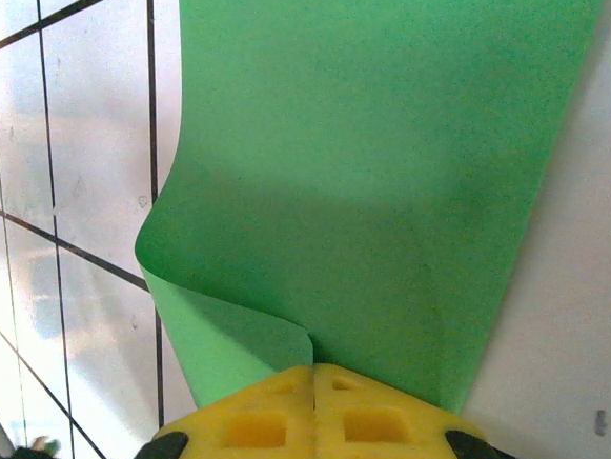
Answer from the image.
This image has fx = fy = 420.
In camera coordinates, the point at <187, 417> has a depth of 6.9 centimetres.
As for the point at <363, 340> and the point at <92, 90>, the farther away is the point at <92, 90>.
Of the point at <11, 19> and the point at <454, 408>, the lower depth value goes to the point at <454, 408>.
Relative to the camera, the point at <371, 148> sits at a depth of 7.6 centimetres.
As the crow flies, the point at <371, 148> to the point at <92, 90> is 13.2 centimetres.
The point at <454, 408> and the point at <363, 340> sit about 2.0 centimetres from each other.
